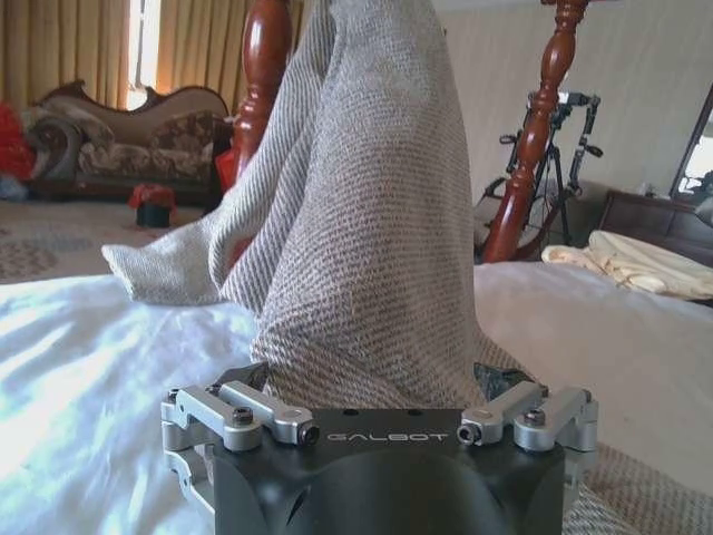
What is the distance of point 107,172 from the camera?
10.497 ft

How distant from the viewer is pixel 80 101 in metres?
3.629

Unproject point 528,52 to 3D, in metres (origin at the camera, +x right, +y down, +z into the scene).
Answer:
(1.519, -1.865, 3.715)

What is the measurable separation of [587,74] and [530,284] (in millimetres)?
3300

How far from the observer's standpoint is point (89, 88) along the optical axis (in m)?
3.794

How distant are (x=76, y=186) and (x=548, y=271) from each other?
3.265 m

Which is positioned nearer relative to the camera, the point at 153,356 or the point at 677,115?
the point at 153,356

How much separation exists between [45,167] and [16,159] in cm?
16.2

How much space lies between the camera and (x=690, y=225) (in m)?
2.529

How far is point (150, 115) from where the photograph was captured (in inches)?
154.49

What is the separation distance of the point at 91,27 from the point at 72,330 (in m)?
4.389

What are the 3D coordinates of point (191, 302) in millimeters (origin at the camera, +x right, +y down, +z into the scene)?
(-173, 35, 472)

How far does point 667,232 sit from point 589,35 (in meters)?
1.746

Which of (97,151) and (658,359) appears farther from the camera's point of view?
(97,151)

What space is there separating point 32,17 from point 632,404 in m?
4.572

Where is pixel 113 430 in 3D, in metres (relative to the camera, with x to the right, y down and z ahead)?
(-0.155, 0.104, 0.281)

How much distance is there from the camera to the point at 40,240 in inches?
94.04

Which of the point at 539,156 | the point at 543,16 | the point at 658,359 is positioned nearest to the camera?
the point at 658,359

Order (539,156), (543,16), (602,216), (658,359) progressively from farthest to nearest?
1. (543,16)
2. (602,216)
3. (539,156)
4. (658,359)

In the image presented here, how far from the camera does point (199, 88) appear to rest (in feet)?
13.929

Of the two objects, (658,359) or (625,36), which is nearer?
(658,359)

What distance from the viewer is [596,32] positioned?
330.9cm

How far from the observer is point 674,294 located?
107.7cm
